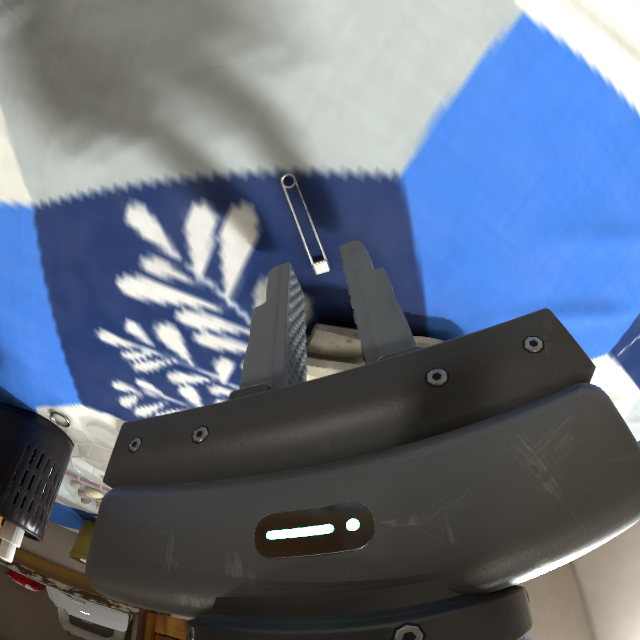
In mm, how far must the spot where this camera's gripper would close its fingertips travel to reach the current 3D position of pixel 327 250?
18

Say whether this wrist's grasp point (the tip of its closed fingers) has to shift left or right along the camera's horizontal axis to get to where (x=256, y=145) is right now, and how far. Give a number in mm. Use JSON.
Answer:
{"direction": "left", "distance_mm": 28}

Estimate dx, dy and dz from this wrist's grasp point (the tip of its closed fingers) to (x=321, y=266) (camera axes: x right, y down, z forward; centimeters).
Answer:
(0.0, -0.5, 1.4)

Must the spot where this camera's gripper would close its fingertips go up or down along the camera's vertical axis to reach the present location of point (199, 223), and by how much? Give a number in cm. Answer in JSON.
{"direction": "up", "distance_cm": 2.5}

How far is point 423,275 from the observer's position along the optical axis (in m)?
0.175

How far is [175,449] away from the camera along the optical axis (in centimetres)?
6.5

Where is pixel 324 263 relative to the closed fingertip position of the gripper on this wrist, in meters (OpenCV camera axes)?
(0.002, -0.006, 0.013)

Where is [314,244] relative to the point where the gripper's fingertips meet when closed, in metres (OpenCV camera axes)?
(-0.003, -0.015, 0.010)

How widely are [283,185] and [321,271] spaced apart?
0.157ft

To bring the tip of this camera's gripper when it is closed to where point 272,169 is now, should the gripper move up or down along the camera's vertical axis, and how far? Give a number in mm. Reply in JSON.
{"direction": "up", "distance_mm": 45}

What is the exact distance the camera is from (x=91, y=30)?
8.3 cm

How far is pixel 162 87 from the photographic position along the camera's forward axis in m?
0.107

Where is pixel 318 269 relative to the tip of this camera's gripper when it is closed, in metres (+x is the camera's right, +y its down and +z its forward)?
(-0.001, -0.003, 0.015)

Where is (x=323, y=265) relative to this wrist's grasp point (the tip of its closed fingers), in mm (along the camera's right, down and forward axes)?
(1, -5, 14)

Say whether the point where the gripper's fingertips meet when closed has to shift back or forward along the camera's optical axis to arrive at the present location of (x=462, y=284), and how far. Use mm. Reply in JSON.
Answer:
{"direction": "forward", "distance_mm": 28}

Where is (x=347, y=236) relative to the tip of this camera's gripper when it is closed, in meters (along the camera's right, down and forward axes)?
(0.013, -0.019, 0.009)

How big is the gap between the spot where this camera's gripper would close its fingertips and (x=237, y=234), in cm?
4.6

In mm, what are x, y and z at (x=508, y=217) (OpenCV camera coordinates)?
(101, -55, 153)
